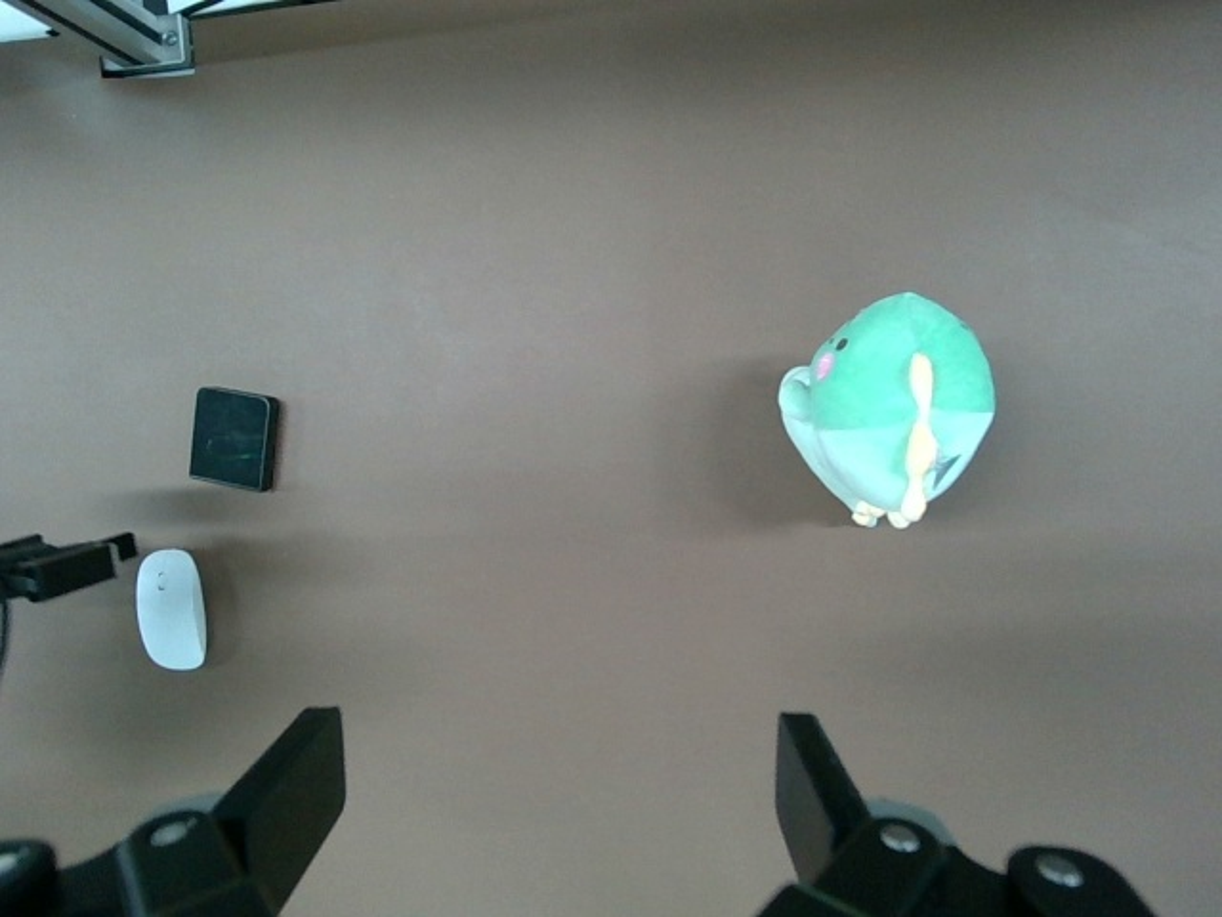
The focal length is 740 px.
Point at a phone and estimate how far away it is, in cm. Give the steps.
Pixel: (235, 438)
Edges: (231, 485), (240, 392)
Apparent span = √((240 − 231)² + (485 − 392)²) = 93 px
Actual span ≈ 8.4 cm
Depth = focal length × actual span ÷ apparent span = 740 × 8.4 ÷ 93 = 66.8 cm
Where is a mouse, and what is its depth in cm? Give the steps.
Pixel: (170, 608)
Edges: (171, 549), (171, 669)
Apparent span = 669 − 549 = 120 px
Actual span ≈ 11.4 cm
Depth = focal length × actual span ÷ apparent span = 740 × 11.4 ÷ 120 = 70.3 cm
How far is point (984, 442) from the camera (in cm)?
57.3
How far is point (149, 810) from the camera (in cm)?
71.3
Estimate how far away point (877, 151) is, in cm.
56.9
